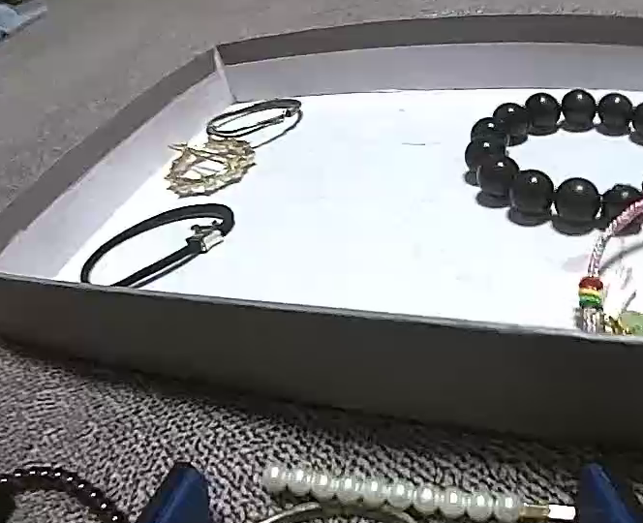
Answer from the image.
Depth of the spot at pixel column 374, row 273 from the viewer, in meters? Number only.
0.178
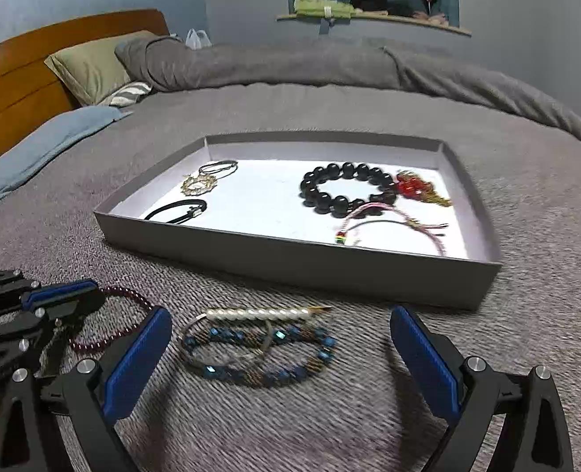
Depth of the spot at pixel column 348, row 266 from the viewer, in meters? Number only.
0.132
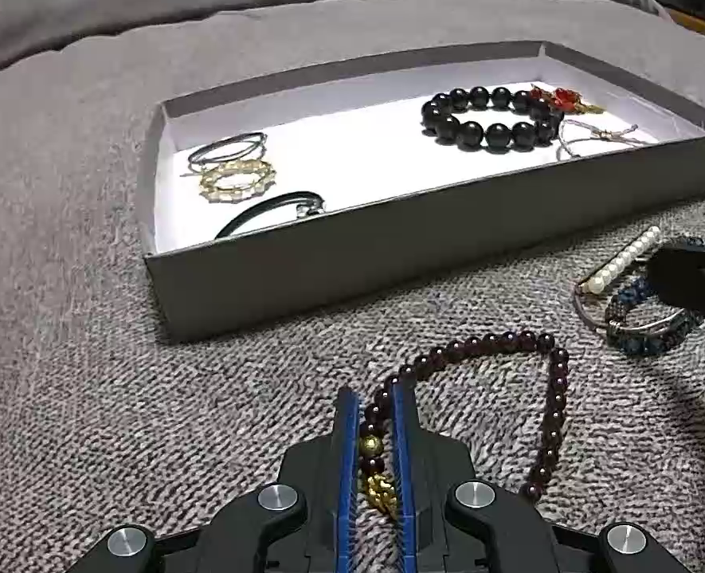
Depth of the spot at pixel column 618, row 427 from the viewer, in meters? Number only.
0.119
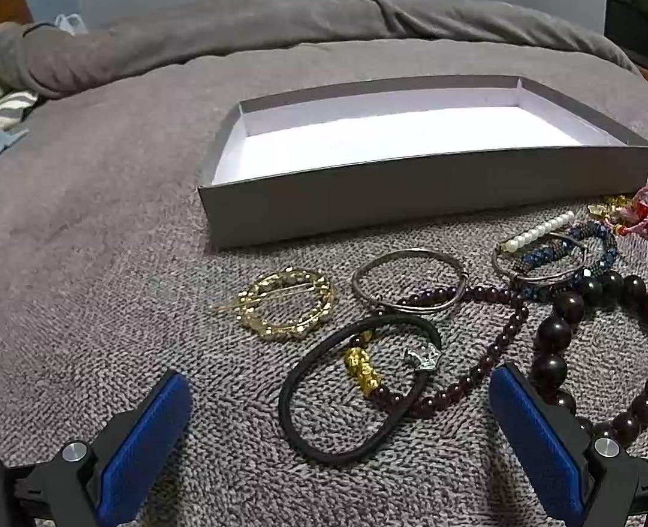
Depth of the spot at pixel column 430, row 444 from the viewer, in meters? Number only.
0.105
